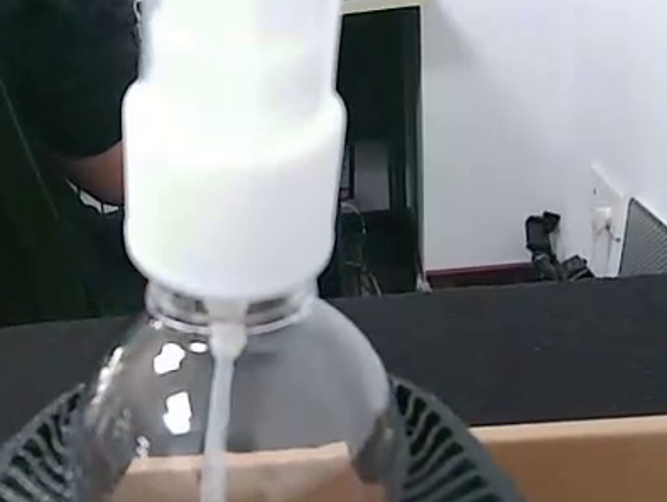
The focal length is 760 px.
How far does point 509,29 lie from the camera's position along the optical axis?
1.596 meters

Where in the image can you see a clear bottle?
(225, 426)

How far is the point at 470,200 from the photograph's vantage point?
1.743m

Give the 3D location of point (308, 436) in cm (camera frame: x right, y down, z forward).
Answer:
(-0.3, 2.5, 10.1)

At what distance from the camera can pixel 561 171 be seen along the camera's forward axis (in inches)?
67.97

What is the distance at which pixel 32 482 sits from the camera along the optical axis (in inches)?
3.84

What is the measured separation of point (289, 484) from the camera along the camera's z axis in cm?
10.0

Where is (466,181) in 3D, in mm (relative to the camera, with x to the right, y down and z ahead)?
(292, -152, 1726)

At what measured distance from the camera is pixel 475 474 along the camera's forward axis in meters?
0.102

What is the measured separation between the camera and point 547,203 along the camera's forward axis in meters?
1.752

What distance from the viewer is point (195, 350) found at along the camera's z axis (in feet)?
0.329
